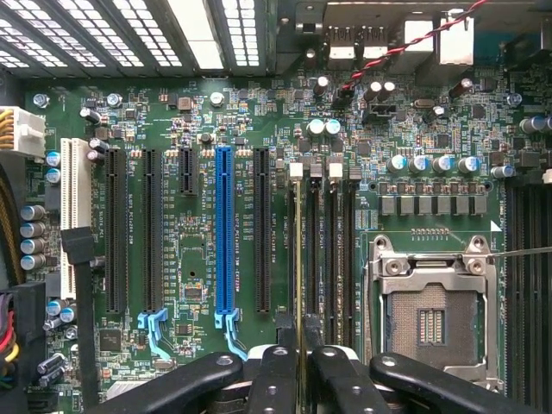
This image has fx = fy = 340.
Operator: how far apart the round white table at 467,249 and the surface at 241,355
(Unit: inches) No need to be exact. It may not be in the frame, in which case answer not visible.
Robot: not visible
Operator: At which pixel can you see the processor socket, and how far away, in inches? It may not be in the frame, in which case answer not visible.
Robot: 431,318, 8 inches
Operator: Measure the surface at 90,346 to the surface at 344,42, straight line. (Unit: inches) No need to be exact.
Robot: 8 inches
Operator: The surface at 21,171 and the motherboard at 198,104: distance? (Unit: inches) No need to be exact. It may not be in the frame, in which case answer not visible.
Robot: 4 inches
